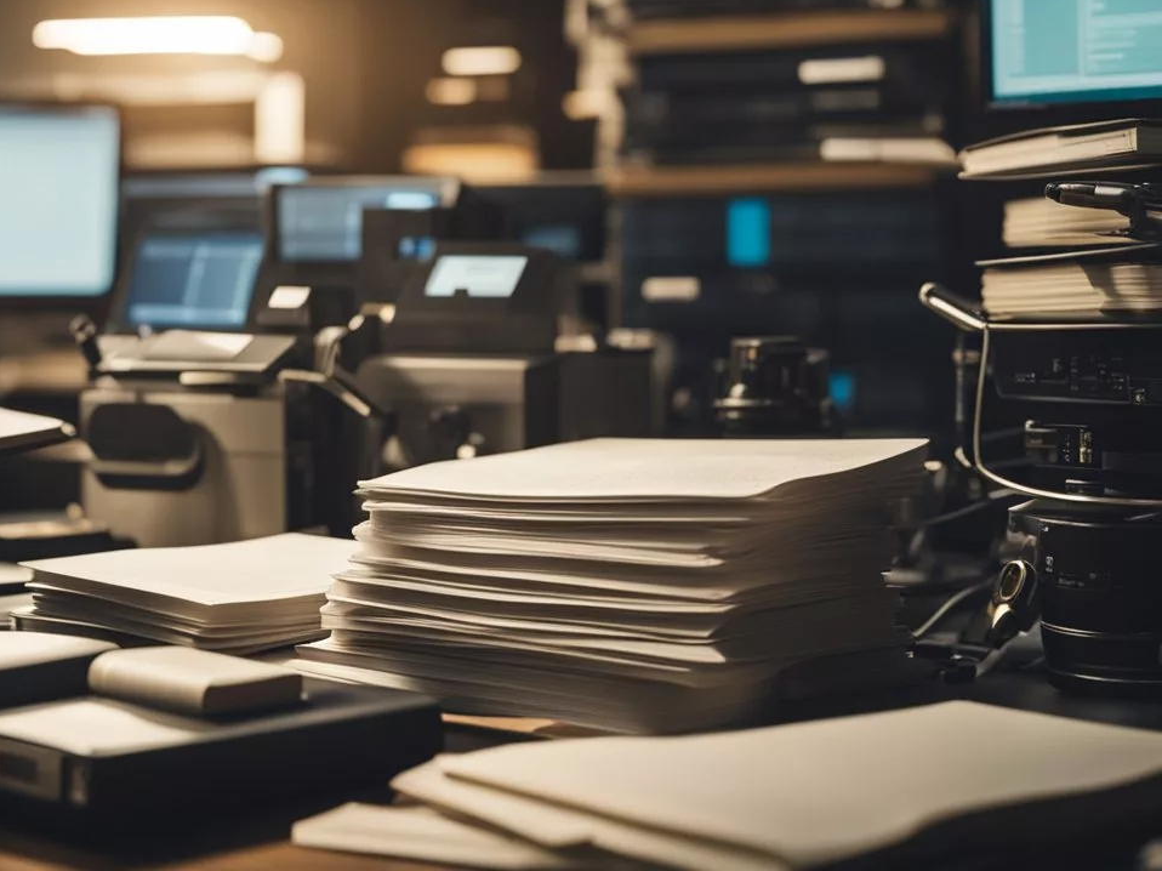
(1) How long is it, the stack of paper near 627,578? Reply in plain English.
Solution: I'd say 1.1 ft.
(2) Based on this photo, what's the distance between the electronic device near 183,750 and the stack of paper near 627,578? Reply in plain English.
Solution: Best guess: 0.9 ft.
